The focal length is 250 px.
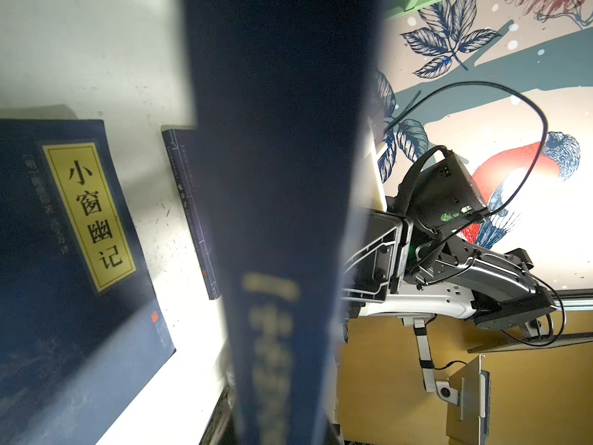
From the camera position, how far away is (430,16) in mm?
585

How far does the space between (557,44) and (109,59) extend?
0.813 m

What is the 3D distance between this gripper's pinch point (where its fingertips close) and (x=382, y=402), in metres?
1.234

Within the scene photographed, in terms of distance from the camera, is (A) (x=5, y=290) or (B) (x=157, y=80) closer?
(A) (x=5, y=290)

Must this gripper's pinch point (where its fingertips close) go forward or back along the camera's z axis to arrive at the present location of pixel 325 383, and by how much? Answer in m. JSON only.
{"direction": "back", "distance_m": 0.021}

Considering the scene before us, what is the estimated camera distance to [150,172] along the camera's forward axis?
0.220 meters

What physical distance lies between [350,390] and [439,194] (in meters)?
0.238

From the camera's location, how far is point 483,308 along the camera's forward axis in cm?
45.3

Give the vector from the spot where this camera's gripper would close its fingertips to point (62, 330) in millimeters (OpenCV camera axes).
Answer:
(-127, 10, 41)

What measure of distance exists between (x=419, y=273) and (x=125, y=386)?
1.057 feet

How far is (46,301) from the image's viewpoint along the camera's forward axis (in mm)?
130

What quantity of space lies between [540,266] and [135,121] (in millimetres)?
964

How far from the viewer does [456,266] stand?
0.356 m

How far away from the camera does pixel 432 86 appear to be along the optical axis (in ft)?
2.055

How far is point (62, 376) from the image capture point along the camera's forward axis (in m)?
0.133

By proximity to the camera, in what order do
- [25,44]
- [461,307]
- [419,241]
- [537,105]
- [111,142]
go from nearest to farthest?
[25,44] < [111,142] < [419,241] < [461,307] < [537,105]

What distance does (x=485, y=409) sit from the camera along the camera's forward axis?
1.934 ft

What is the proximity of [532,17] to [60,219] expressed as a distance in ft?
2.786

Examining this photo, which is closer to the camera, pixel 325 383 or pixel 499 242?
pixel 325 383

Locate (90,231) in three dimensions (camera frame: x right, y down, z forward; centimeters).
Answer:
(-13.7, 0.5, 15.5)

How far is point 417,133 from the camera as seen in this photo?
667 mm

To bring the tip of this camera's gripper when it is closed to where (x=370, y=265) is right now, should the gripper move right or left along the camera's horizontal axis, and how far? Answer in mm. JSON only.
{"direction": "right", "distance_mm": 68}

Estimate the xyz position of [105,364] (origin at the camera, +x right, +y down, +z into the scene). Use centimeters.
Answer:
(-12.6, 8.7, 15.6)

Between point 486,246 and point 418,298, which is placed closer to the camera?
point 418,298

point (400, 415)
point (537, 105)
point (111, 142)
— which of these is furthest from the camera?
point (400, 415)

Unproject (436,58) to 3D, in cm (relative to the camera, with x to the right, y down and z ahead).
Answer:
(32.3, -36.0, 60.7)

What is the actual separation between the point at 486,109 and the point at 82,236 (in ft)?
2.587
